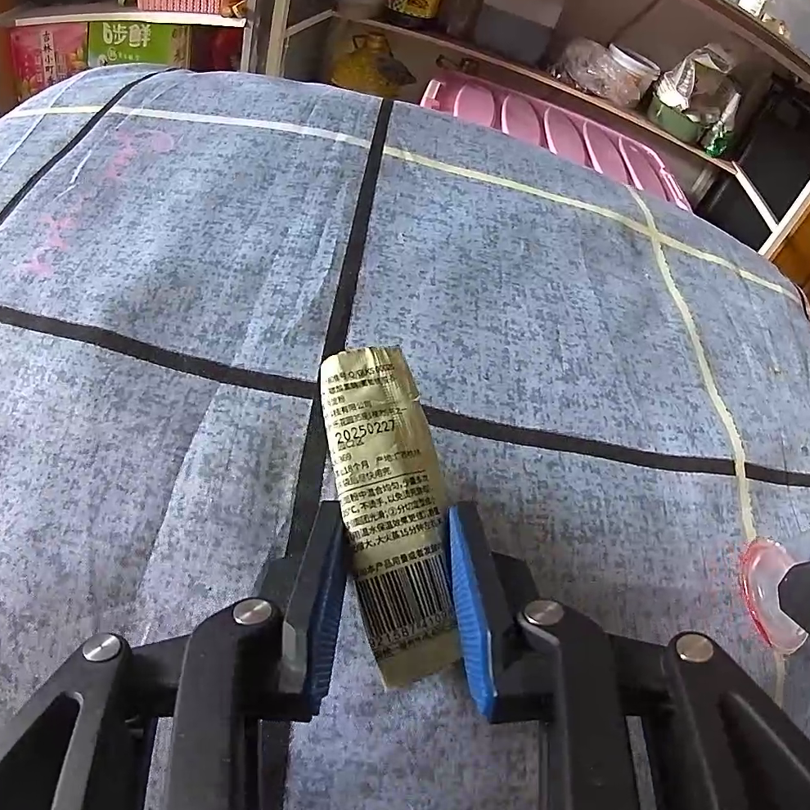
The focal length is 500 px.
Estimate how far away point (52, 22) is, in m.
0.642
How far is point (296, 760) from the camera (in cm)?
9.1
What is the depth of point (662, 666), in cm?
6.5
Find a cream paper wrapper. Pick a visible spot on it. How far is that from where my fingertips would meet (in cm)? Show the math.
Where the fingertips would meet: pixel (400, 516), depth ≈ 13.1 cm
Cream paper wrapper: pixel (381, 449), depth ≈ 11.8 cm
Forward = object depth - fingertip depth = 11.8 - 13.1 = -1.3 cm
Right of the fingertips ≈ -0.4 cm
Down from the fingertips ≈ -2.0 cm
Total distance = √(forward² + right² + down²) = √((-1.3)² + (-0.4)² + (-2.0)²) = 2.4 cm
